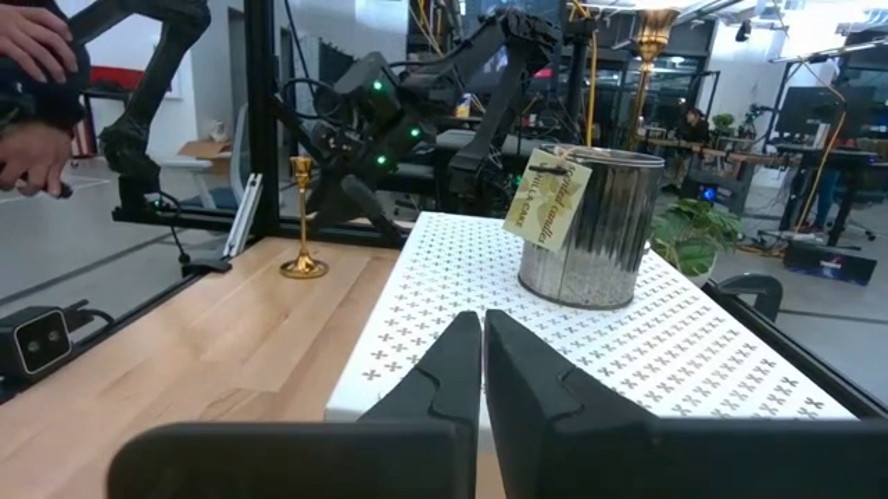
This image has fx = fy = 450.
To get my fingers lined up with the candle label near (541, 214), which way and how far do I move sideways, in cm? right: 4.6 cm
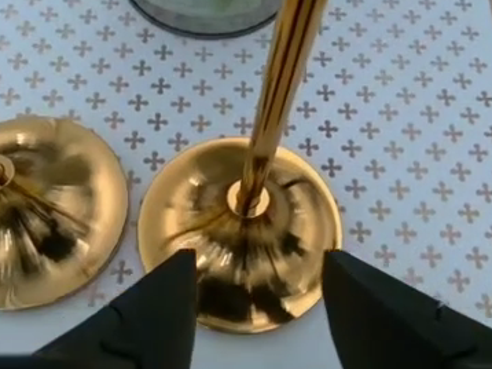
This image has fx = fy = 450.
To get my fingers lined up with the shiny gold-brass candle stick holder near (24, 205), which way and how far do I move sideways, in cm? left: 6.9 cm
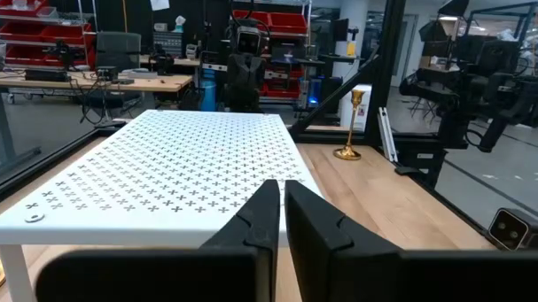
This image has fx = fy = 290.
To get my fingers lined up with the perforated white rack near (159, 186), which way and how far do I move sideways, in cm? left: 8.8 cm
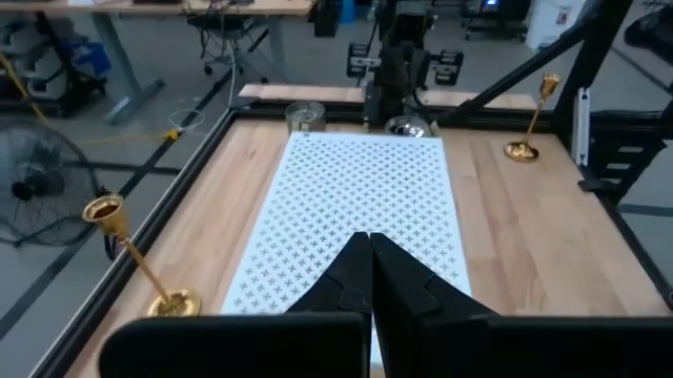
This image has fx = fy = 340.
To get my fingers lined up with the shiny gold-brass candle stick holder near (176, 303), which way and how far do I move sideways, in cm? left: 22.1 cm
